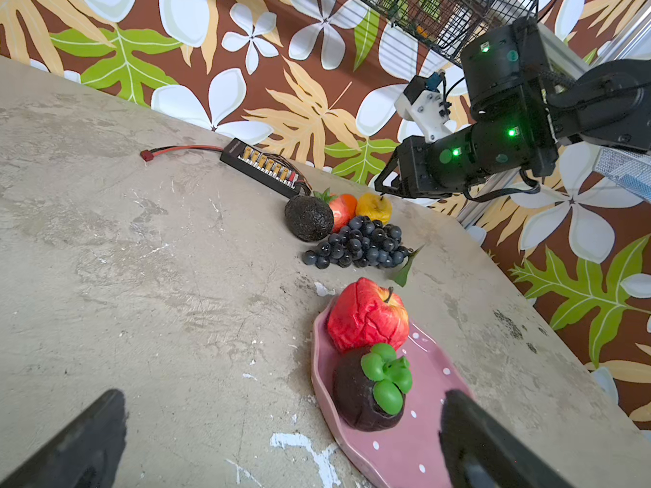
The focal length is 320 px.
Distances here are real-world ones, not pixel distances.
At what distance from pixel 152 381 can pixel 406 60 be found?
0.650 meters

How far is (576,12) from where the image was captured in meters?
0.684

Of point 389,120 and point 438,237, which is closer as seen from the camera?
point 389,120

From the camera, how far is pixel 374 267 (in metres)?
0.515

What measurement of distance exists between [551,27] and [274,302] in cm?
76.0

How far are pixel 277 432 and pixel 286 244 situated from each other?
0.738ft

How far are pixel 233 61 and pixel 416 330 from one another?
1.607 ft

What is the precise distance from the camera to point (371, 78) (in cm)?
63.6

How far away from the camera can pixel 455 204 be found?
946 millimetres

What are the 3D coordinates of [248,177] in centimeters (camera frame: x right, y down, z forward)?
(-12.6, -10.2, 51.0)

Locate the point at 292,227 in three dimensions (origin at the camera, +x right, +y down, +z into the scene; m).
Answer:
(-0.049, -0.022, 0.448)

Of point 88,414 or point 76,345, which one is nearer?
point 88,414

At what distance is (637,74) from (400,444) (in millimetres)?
334

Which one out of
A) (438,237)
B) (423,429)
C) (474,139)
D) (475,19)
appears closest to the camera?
(423,429)

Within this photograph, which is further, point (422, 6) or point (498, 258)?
point (498, 258)

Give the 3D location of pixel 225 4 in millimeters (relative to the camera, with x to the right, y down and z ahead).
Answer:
(-158, -353, 476)

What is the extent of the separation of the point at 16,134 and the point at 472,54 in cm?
49.1

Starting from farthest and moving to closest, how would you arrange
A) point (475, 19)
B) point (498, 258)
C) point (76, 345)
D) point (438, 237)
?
point (498, 258)
point (438, 237)
point (475, 19)
point (76, 345)

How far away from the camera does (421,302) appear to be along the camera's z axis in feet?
1.693

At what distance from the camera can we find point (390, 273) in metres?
0.527

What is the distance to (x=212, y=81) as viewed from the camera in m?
0.542

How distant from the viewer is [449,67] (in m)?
0.674

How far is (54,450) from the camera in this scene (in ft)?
0.213
